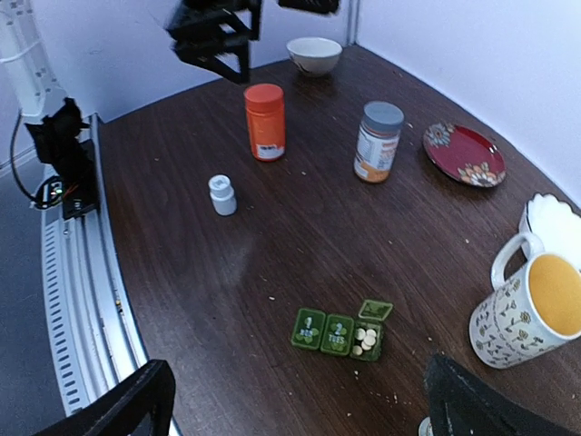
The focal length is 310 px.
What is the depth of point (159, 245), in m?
0.372
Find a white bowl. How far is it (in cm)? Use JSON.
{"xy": [547, 217], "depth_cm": 36.2}
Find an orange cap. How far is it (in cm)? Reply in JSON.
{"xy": [265, 97], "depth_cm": 38.5}
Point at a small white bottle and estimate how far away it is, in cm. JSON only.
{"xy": [222, 195], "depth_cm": 37.4}
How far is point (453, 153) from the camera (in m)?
0.471
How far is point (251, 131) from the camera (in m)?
0.425
